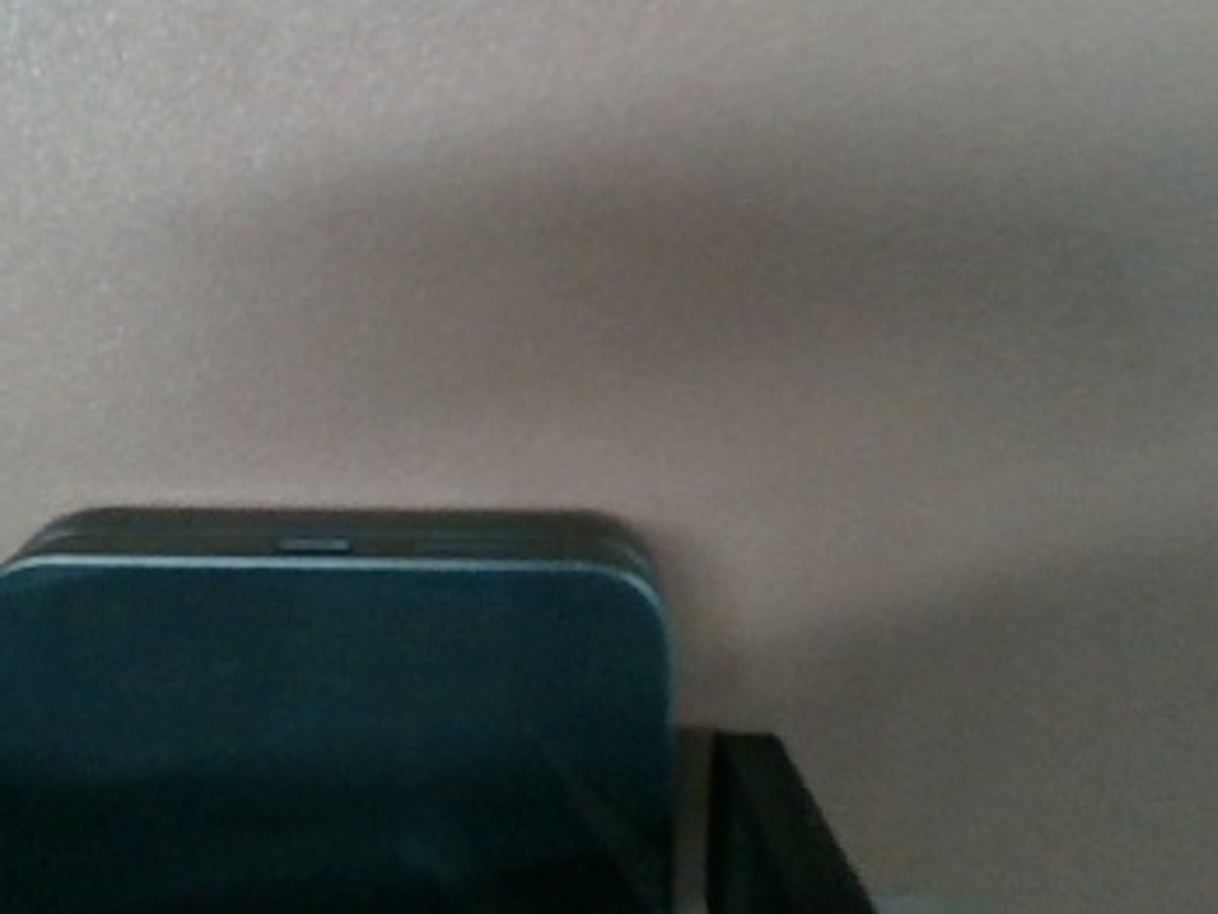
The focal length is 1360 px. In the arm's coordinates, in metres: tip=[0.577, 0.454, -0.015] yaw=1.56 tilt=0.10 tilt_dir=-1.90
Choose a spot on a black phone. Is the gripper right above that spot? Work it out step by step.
Black phone: pixel (316, 779)
Spot straight below the gripper: (329, 768)
Gap right in the image ≈ 0.003 m
Gap up in the image ≈ 0.011 m
Image right, in the arm's axes = (cos(yaw), sin(yaw)) = (cos(1.56), sin(1.56)) = (0.011, 1.000)
Image up, in the arm's axes = (-sin(yaw), cos(yaw)) = (-1.000, 0.011)
Move = gap right × image right + gap up × image up = 0.003 × (0.011, 1.000) + 0.011 × (-1.000, 0.011) = (-0.011, 0.003) m
Goal = tip + move = (0.577, 0.454) + (-0.011, 0.003) = (0.566, 0.457) m
Length of the move = √((-0.011)² + 0.003²) = 0.011 m
Lined up (within 0.02 m)? 0.011 < 0.02, so yes
